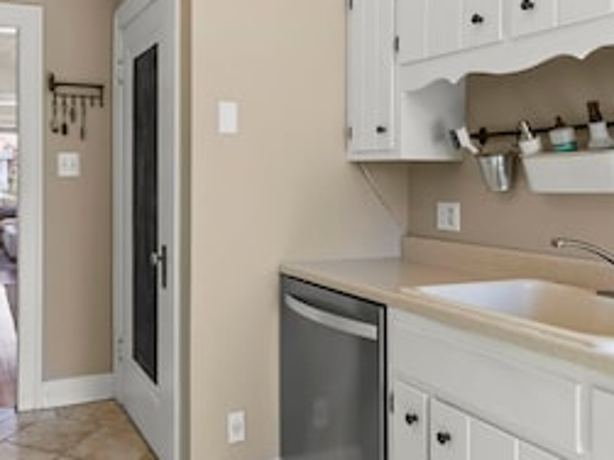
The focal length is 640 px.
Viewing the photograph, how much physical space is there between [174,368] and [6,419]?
4.09 feet

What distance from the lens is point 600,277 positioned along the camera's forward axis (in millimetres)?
2114

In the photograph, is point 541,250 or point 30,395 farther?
point 30,395

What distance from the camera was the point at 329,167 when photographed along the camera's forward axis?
274cm

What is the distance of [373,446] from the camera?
2.13m

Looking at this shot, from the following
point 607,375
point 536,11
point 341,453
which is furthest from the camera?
point 341,453

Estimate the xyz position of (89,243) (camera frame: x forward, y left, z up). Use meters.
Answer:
(3.50, 1.25, -0.07)

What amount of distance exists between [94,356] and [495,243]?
7.38 ft

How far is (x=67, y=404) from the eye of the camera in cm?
344

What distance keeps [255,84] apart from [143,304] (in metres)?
1.25

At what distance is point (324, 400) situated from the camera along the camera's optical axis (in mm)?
2377

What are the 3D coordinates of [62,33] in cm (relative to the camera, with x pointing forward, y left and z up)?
(331, 136, 109)

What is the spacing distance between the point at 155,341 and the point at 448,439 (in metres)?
1.51

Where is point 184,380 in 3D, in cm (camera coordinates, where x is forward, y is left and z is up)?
(255, 50, -59)

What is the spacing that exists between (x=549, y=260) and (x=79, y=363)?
97.9 inches

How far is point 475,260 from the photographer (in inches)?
99.9

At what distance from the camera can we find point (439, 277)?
2405 millimetres

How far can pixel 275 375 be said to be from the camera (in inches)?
106

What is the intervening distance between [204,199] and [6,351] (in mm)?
2823

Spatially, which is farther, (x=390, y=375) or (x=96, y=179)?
(x=96, y=179)

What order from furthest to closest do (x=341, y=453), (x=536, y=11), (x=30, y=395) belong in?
(x=30, y=395)
(x=341, y=453)
(x=536, y=11)

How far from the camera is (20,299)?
10.7ft

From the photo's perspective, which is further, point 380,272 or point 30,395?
point 30,395
